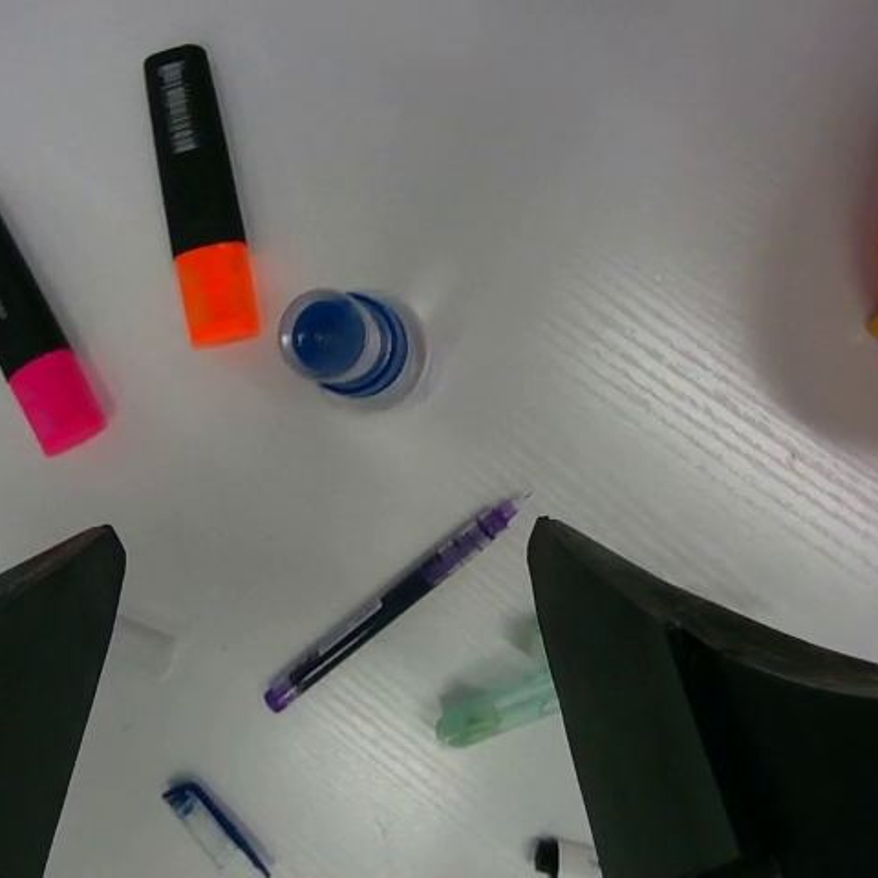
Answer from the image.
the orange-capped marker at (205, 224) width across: 1.0 inches
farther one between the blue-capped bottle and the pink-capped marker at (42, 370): the pink-capped marker
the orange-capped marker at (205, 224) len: 4.2 inches
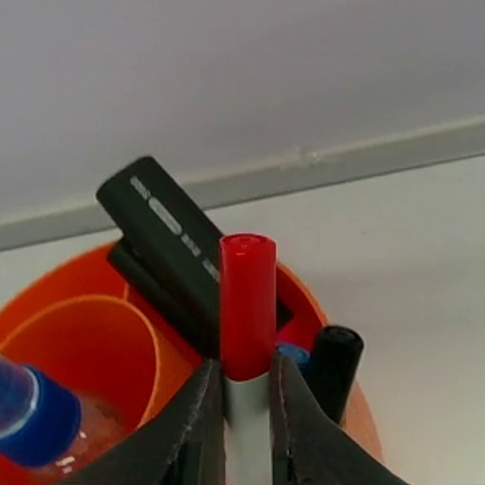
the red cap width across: 0.5 inches
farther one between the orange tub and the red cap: the orange tub
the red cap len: 1.3 inches
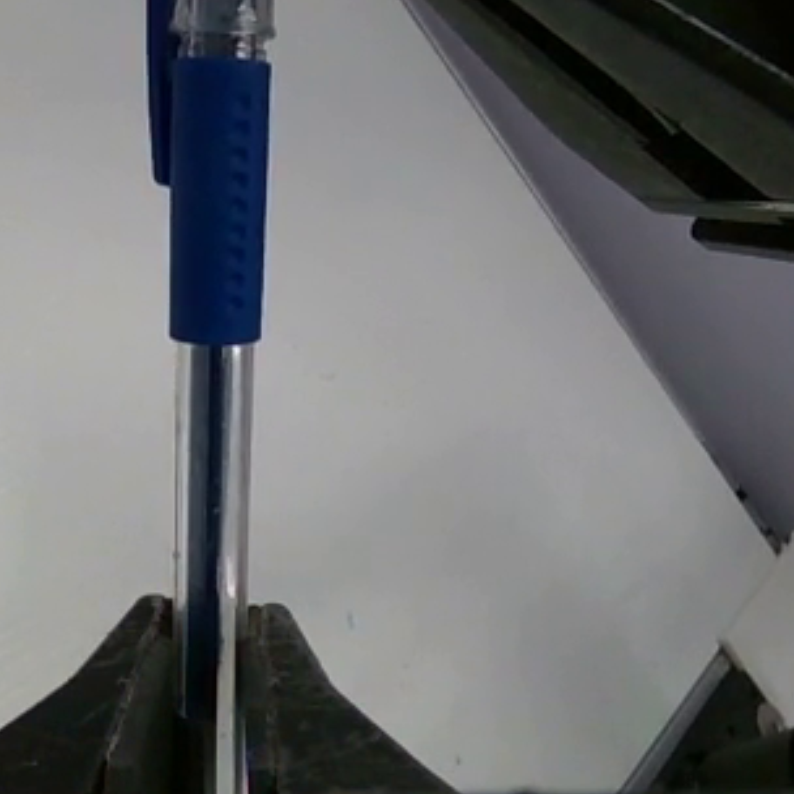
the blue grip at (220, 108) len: 1.1 inches
